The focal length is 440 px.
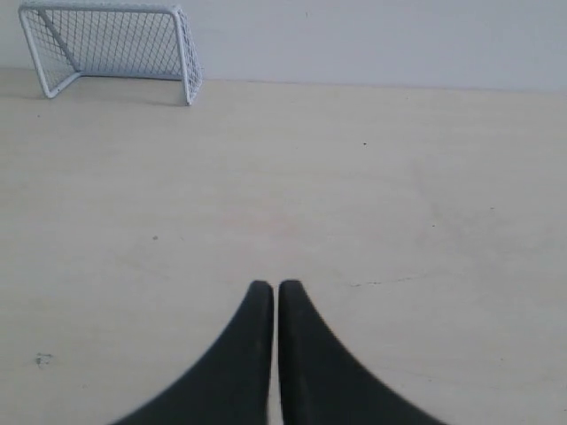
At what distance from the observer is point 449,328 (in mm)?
319

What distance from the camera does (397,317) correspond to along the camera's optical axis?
1.071ft

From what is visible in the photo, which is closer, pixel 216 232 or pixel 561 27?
pixel 216 232

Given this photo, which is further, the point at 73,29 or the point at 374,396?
the point at 73,29

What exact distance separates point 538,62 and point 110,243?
60.3 centimetres

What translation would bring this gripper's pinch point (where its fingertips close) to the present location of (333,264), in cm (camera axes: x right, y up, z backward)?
(4.4, -2.7, -24.8)

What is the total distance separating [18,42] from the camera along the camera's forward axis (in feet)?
2.172

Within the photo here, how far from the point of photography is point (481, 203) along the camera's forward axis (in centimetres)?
43.7

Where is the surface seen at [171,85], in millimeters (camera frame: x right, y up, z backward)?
(-164, 162, -653)

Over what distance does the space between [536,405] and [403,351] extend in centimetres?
8.4

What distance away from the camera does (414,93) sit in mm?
641

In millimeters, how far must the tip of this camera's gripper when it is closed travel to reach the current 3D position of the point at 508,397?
235

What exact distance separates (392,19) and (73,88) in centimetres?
46.0

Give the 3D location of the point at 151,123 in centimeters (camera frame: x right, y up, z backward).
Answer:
(-16.7, 9.0, -55.9)

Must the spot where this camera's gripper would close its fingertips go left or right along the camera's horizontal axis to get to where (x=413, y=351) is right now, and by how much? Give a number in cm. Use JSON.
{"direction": "right", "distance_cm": 9.1}

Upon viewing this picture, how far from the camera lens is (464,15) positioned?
582 millimetres

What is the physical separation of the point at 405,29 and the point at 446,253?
0.355m

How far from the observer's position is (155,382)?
285 millimetres

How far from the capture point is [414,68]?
0.636 metres

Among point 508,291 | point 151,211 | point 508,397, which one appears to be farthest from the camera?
point 151,211

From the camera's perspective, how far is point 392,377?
0.946ft

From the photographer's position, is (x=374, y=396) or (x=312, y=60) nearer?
(x=374, y=396)

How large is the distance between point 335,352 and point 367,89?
607mm

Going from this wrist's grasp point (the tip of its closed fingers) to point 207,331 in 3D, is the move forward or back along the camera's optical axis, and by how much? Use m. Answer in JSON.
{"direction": "forward", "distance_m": 0.194}

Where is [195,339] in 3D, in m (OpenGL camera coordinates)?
(-0.061, -0.103, -0.310)

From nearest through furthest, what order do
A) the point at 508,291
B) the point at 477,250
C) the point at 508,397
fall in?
the point at 508,397 → the point at 508,291 → the point at 477,250

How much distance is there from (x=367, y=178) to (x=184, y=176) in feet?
0.640
